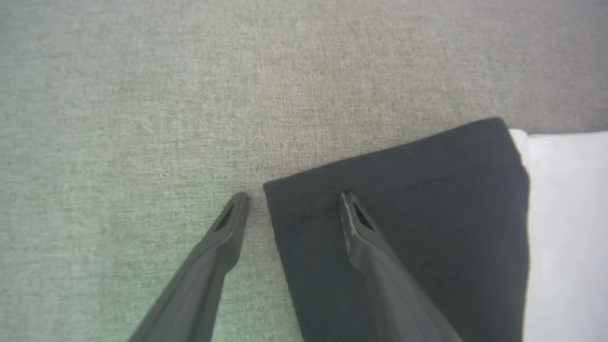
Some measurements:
**Question:** Length of the straight line joining the black sleeve at (409, 223) and the spot at pixel (507, 19), in inches?
**Answer:** 5.6

**Question:** i need the depth for the spot at pixel (270, 281)
Use inches.
**Answer:** 4.0

**Question:** Taking depth into account, what's the distance between the spot at pixel (208, 143) and the spot at pixel (295, 190), in inches?
**Answer:** 1.8

**Question:** Compute the norm of the vector from the spot at pixel (269, 136) to the spot at pixel (312, 73). Use inches.
**Answer:** 1.6

**Question:** Find the depth of the black sleeve at (409, 223). Use inches.
**Answer:** 4.1

**Question:** How much farther from the viewer is the spot at pixel (507, 19) than the spot at pixel (295, 190), in inches?
**Answer:** 1.1

**Question:** Based on this photo, what's the distance between the spot at pixel (131, 20) and the spot at pixel (270, 281), in inches?
**Answer:** 5.7

